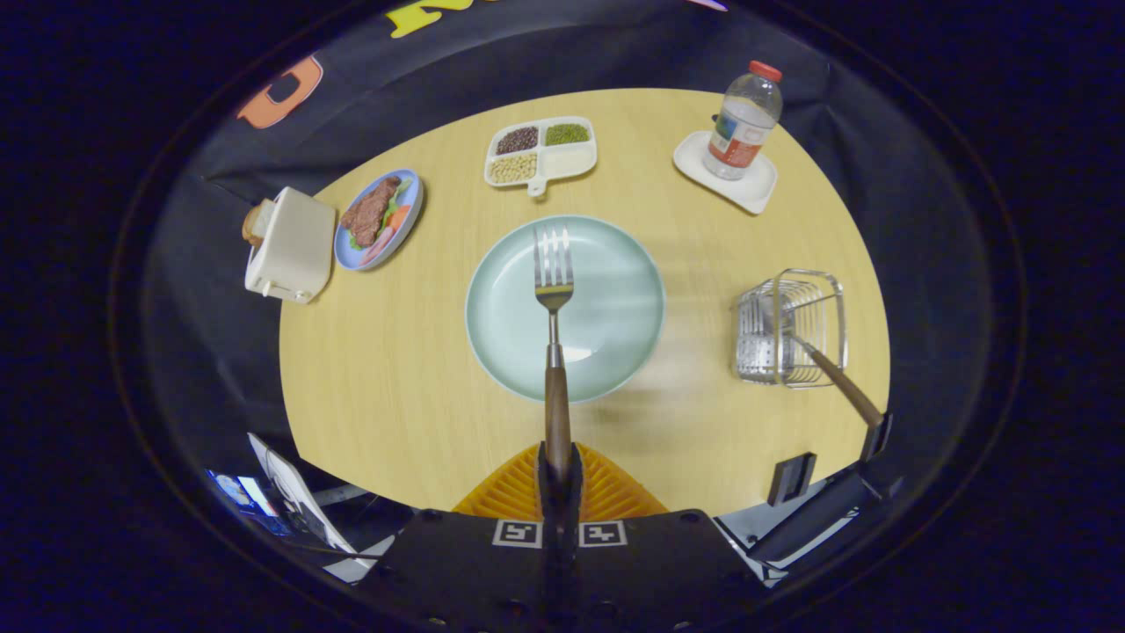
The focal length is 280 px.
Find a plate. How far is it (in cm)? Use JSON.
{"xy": [606, 264], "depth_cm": 28.9}
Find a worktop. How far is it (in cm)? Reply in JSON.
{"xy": [395, 396], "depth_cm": 30.5}
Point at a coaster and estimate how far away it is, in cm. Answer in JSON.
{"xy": [756, 189], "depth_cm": 27.7}
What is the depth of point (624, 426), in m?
0.257
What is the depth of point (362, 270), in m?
0.357
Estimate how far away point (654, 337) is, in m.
0.258
